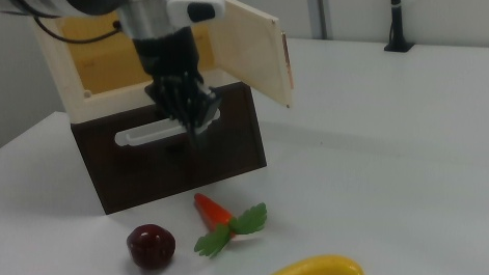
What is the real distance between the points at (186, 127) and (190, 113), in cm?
3.4
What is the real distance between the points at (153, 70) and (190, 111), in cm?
8.0
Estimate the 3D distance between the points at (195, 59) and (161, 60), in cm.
4.6
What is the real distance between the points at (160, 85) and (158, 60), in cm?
5.8
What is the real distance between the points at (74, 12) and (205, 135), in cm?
26.4
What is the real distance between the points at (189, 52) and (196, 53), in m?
0.017
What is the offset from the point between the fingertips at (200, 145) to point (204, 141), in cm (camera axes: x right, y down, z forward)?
0.7, -0.5, -1.4
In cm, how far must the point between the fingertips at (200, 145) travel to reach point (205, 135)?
2.3
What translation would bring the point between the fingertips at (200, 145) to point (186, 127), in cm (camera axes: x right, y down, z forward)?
-1.6, -2.5, -2.2
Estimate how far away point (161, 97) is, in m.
0.879
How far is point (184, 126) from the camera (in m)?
0.877
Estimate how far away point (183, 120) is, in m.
0.871
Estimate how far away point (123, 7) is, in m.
0.750
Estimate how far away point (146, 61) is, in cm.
79.6
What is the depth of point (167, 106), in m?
0.879
